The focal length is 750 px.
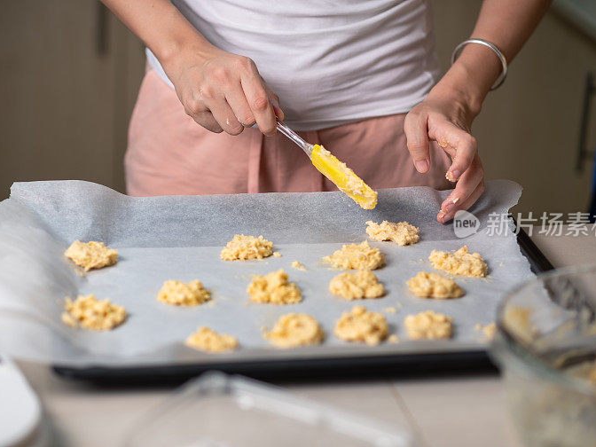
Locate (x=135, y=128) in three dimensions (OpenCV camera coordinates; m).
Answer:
(-0.31, -0.18, 1.44)

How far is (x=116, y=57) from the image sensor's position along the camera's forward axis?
256 centimetres

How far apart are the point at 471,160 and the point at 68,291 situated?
62cm

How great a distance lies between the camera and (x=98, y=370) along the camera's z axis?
0.75m

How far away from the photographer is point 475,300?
98 cm

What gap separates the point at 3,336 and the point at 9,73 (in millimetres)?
1918

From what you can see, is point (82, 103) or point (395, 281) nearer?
point (395, 281)

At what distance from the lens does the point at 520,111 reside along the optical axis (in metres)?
2.87

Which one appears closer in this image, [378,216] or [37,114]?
[378,216]

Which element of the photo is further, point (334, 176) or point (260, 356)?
point (334, 176)

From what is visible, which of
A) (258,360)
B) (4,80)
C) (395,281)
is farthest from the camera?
(4,80)

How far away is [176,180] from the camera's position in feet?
4.46

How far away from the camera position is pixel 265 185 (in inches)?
52.6

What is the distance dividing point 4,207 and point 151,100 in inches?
15.7

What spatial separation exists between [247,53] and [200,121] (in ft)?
0.65

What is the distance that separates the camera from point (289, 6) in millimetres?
1261

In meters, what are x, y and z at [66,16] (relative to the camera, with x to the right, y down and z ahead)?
(-0.76, -0.68, 2.46)

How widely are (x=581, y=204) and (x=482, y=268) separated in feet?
6.88

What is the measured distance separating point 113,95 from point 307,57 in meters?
1.49

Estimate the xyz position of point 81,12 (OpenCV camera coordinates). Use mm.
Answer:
(-718, -697, 2482)

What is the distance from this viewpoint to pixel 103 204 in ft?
3.83

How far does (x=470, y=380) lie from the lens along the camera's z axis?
79 cm

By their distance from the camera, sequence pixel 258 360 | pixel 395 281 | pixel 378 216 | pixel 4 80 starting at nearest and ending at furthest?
1. pixel 258 360
2. pixel 395 281
3. pixel 378 216
4. pixel 4 80
